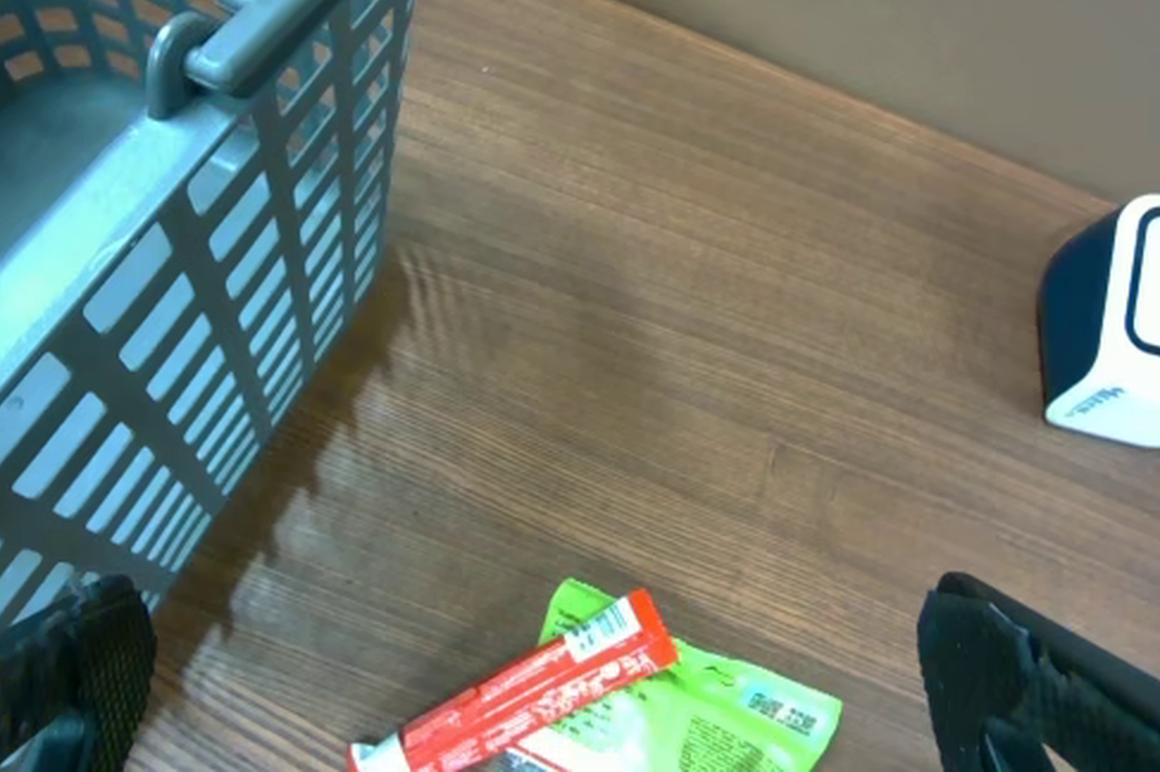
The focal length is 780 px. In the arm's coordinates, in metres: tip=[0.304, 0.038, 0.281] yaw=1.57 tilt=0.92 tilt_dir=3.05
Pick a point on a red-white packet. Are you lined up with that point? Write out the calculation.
Red-white packet: at (615, 649)
Going straight down, the gripper lands at: (456, 695)
Error right in the image ≈ 0.068 m
Error up in the image ≈ 0.019 m
Image right, in the arm's axes = (cos(yaw), sin(yaw)) = (cos(1.57), sin(1.57)) = (0.001, 1.000)
Image up, in the arm's axes = (-sin(yaw), cos(yaw)) = (-1.000, 0.001)
Move = error right * image right + error up * image up = 0.068 * (0.001, 1.000) + 0.019 * (-1.000, 0.001) = (-0.019, 0.068) m
Target = tip + move = (0.304, 0.038) + (-0.019, 0.068) = (0.285, 0.106) m
Distance to move = sqrt((-0.019)^2 + 0.068^2) = 0.071 m
Lined up (within 0.02 m)? 0.071 >= 0.02, so no
